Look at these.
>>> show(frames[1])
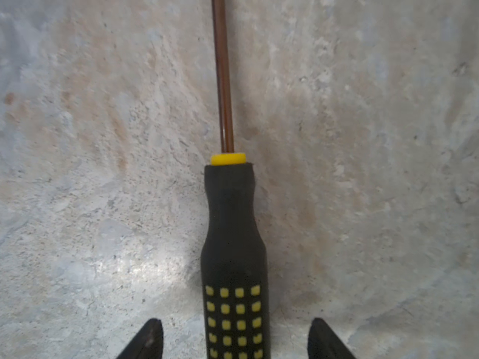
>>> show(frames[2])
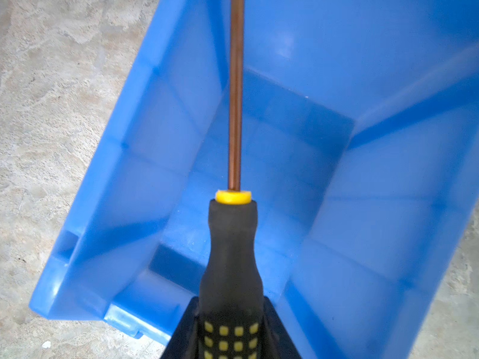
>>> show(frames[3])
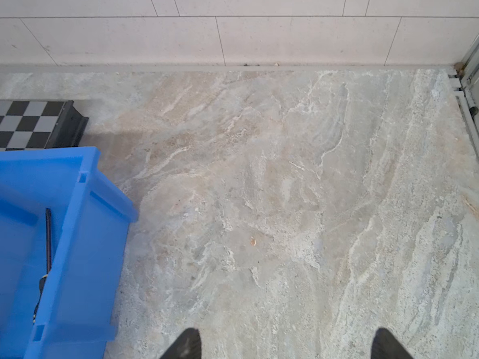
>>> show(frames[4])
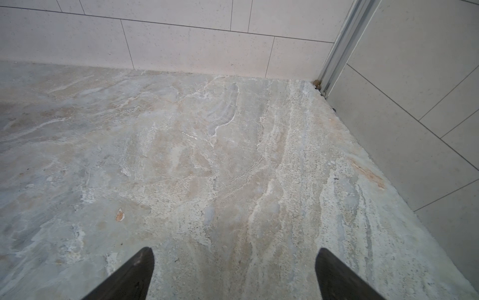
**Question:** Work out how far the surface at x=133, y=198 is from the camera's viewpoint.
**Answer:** About 18.0 cm.

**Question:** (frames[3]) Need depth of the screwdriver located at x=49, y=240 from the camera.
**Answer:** About 40.8 cm.

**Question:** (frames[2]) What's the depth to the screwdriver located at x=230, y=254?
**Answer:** About 7.4 cm.

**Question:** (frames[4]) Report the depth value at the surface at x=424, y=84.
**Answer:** About 24.1 cm.

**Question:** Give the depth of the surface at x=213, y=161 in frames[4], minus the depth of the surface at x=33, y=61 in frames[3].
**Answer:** -34.7 cm.

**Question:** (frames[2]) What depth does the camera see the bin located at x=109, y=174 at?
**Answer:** About 9.2 cm.

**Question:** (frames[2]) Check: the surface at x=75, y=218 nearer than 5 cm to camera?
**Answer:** No.

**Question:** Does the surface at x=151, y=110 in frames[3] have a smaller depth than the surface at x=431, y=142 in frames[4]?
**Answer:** No.

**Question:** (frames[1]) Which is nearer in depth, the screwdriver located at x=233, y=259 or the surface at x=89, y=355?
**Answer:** The screwdriver located at x=233, y=259.

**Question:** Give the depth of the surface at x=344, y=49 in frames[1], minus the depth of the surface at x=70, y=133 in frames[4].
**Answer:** -14.1 cm.

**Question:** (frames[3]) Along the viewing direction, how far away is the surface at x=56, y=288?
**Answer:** About 26.9 cm.

